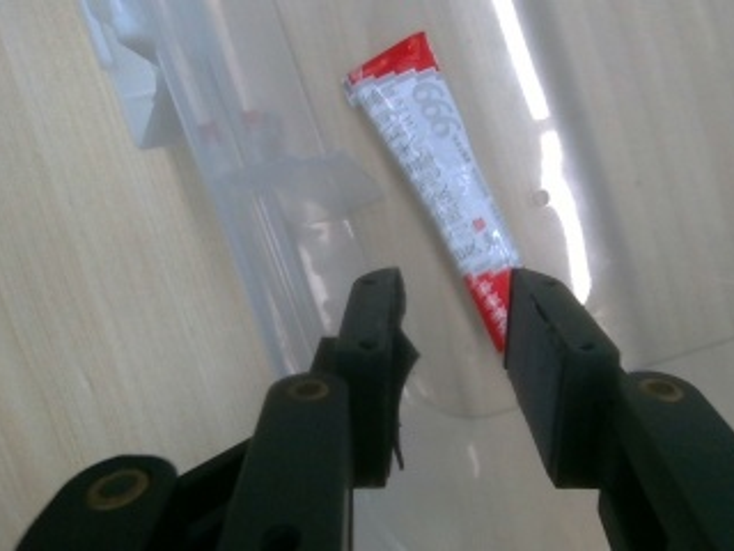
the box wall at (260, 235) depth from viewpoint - 0.195 metres
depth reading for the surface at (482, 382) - 0.194 metres
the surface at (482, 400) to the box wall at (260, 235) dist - 0.108 metres
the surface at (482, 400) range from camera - 0.195 metres
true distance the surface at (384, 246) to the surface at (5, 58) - 0.160 metres
